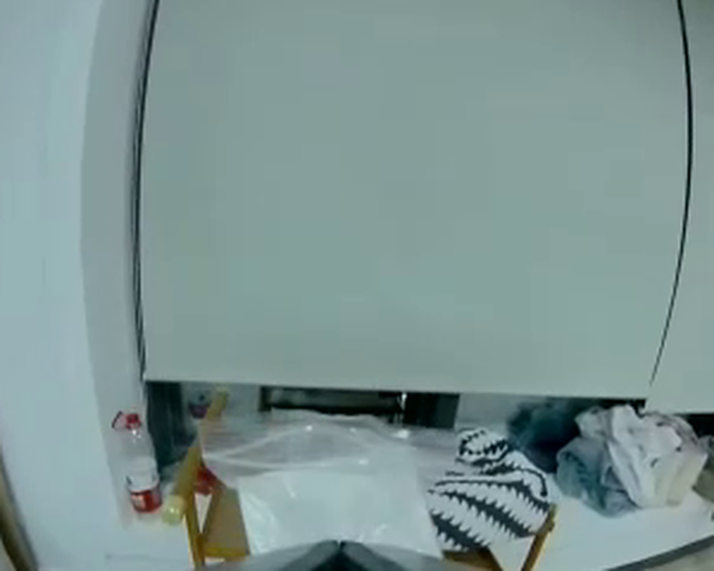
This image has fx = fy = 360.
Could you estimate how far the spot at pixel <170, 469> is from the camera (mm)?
Depth: 992 millimetres.
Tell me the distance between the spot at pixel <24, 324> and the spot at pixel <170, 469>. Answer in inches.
Just about 25.6 inches.
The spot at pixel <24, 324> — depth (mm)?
It's about 659 millimetres away.
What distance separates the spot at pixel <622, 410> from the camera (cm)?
That's 111.9 centimetres.
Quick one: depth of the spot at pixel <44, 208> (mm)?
Roughly 649 millimetres.
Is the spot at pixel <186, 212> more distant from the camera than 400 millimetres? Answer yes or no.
Yes
